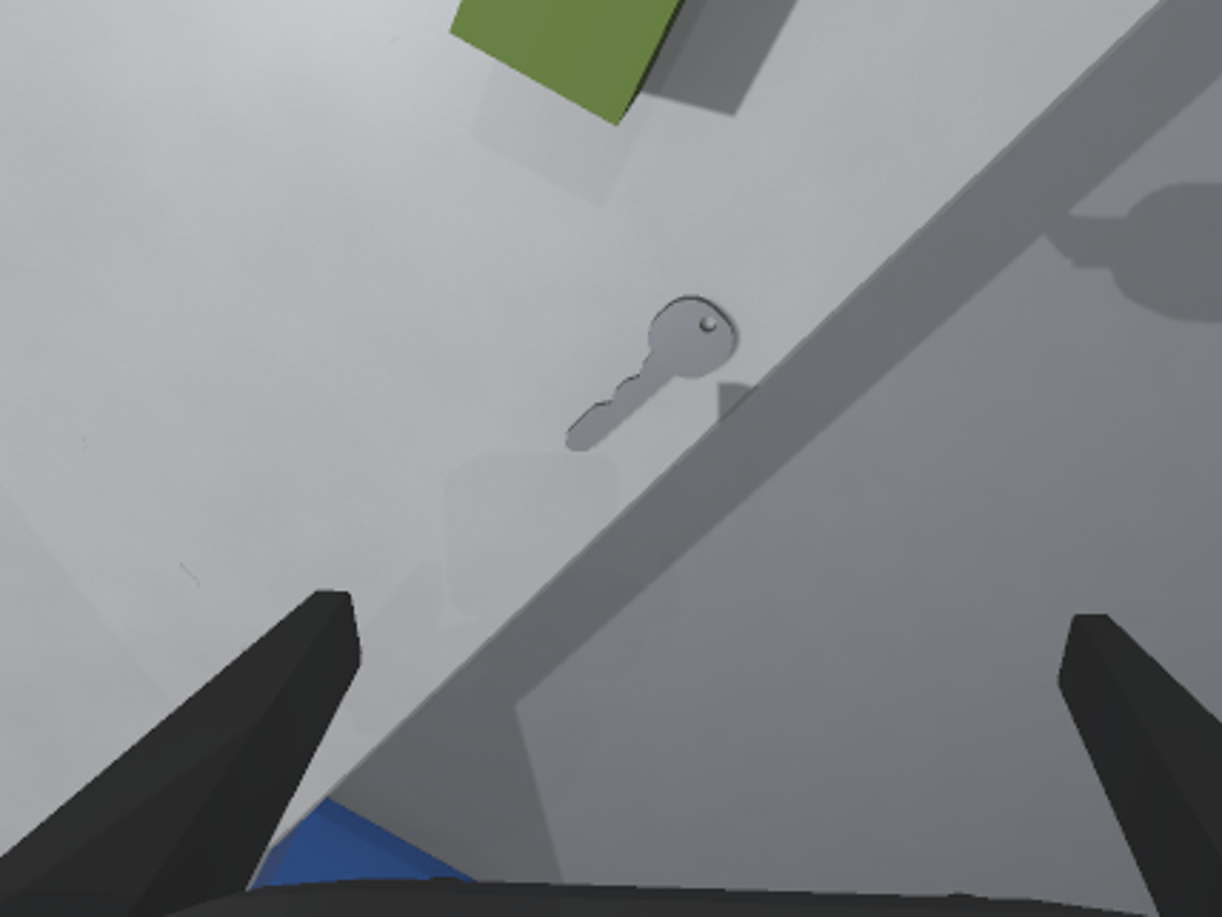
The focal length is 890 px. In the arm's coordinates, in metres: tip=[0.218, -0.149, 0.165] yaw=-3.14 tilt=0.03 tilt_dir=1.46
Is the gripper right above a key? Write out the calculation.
Key: pixel (666, 358)
Spot straight below the gripper: (720, 336)
Offset right in the image: about -0.013 m
Offset up in the image: about -0.006 m
Image right, in the arm's axes = (cos(yaw), sin(yaw)) = (cos(-3.14), sin(-3.14)) = (-1.000, -0.002)
Image up, in the arm's axes = (-sin(yaw), cos(yaw)) = (0.002, -1.000)
Move = offset right * image right + offset up * image up = -0.013 * (-1.000, -0.002) + (-0.006) * (0.002, -1.000) = (0.013, 0.006) m
Goal = tip + move = (0.218, -0.149) + (0.013, 0.006) = (0.231, -0.143) m
Length of the move = sqrt(0.013^2 + 0.006^2) = 0.014 m
Lined up (within 0.02 m)? 0.014 < 0.02, so yes
